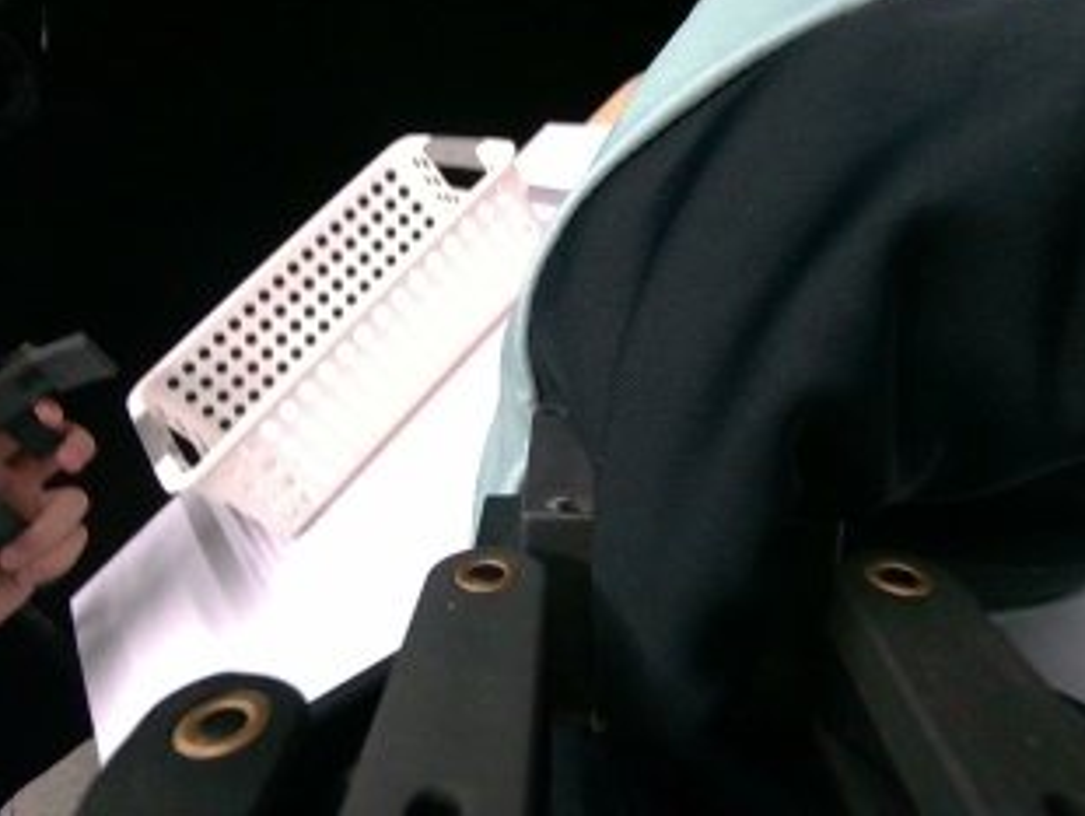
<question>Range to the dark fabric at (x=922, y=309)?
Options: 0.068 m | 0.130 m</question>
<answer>0.068 m</answer>
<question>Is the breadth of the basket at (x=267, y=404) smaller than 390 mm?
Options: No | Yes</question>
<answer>Yes</answer>
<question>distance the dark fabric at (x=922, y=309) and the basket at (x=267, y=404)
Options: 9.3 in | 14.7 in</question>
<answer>14.7 in</answer>
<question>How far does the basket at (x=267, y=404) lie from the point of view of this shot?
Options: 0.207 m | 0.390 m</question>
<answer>0.390 m</answer>
